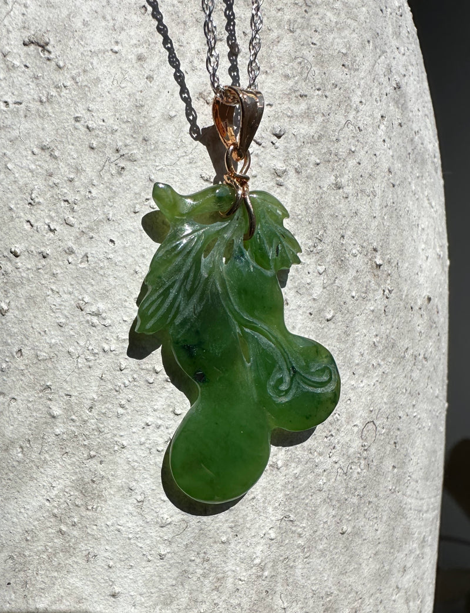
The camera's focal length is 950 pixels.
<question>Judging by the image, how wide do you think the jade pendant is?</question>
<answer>21 mm</answer>
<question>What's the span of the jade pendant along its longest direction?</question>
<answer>33 mm</answer>
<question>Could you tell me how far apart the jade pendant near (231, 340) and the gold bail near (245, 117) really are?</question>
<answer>24 mm</answer>
